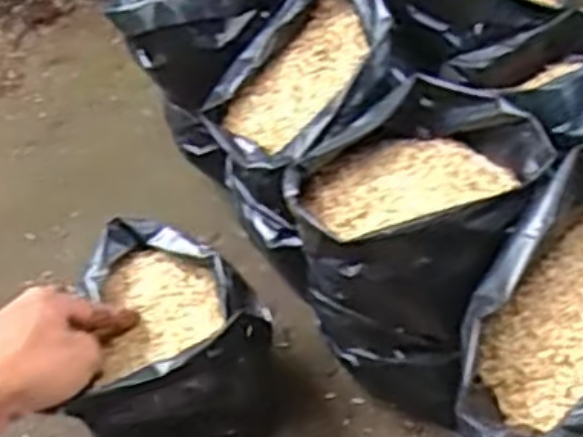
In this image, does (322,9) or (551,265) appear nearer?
(551,265)

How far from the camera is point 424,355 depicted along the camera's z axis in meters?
0.614

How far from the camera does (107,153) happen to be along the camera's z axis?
2.847 ft

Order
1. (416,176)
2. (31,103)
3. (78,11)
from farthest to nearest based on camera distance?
(78,11), (31,103), (416,176)

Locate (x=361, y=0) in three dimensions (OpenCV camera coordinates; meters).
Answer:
(0.053, -0.163, 0.661)

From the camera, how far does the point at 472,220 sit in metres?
0.534

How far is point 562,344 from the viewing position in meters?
0.506

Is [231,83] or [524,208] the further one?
[231,83]

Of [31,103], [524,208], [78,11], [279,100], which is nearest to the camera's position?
[524,208]

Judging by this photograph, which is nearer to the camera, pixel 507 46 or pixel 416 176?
pixel 416 176

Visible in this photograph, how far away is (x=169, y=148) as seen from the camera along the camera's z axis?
861mm

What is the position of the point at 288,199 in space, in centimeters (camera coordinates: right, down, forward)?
(-0.2, -1.2, 57.3)

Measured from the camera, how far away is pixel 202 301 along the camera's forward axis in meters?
0.645

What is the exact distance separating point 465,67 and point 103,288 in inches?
12.75

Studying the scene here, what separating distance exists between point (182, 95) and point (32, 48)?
31.6 centimetres

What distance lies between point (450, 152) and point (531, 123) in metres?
0.071

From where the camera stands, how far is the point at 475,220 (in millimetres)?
534

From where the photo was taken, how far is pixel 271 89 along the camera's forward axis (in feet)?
2.224

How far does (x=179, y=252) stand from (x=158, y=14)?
0.196 m

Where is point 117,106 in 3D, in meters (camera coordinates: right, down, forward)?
(-0.178, -0.115, 0.905)

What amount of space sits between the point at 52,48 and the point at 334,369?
0.510 m

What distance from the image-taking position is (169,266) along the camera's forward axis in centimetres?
67.0

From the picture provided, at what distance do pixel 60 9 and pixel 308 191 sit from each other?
528mm
